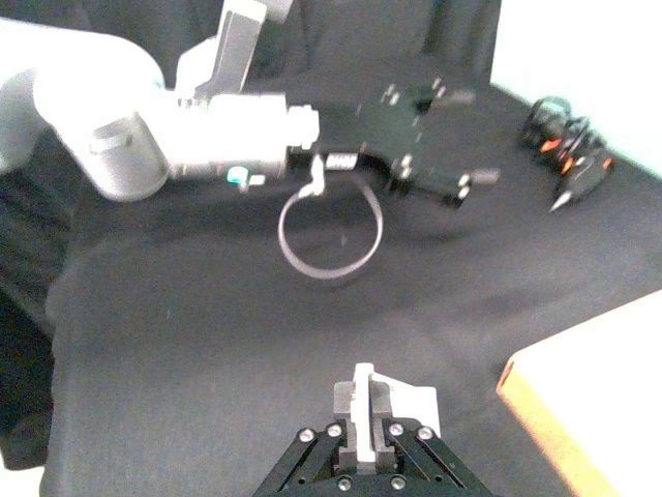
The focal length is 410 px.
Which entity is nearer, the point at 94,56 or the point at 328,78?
the point at 94,56

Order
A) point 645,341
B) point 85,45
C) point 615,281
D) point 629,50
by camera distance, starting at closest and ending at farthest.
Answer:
point 645,341 → point 85,45 → point 615,281 → point 629,50

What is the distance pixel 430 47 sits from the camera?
83.4 centimetres

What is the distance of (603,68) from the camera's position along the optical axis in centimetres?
74.0

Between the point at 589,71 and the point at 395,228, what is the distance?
2.129 ft

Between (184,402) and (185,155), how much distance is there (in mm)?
165

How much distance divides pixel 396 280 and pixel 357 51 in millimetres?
581

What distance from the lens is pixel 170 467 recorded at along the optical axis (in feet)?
0.80

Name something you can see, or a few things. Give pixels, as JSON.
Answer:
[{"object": "angle iron", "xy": [364, 404]}]

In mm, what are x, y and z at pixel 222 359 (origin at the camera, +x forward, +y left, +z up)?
(296, 78, -80)

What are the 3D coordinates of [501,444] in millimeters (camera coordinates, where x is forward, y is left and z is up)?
(248, -105, -120)

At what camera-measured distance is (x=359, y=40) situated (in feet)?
2.50

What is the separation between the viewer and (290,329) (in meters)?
0.32

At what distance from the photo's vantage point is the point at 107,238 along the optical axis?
397mm

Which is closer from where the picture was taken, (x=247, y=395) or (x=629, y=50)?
(x=247, y=395)

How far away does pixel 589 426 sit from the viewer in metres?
0.22

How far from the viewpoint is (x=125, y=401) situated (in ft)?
0.90

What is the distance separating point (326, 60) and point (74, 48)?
0.56 metres
